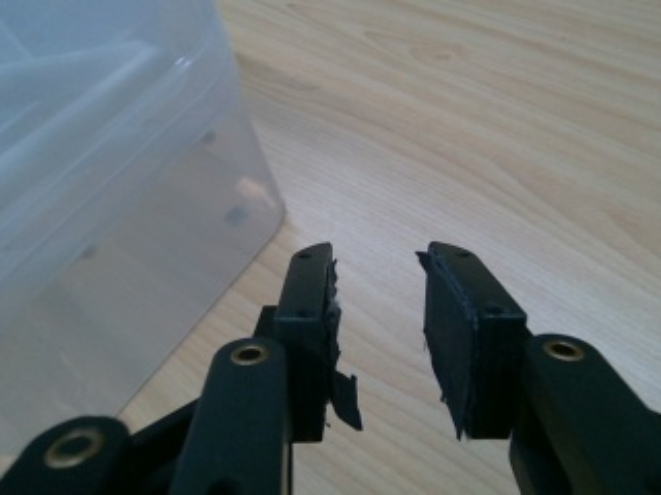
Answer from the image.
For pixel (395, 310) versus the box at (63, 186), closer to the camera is the box at (63, 186).
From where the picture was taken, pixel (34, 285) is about 14.1 centimeters away.
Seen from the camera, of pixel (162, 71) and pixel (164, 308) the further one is pixel (164, 308).
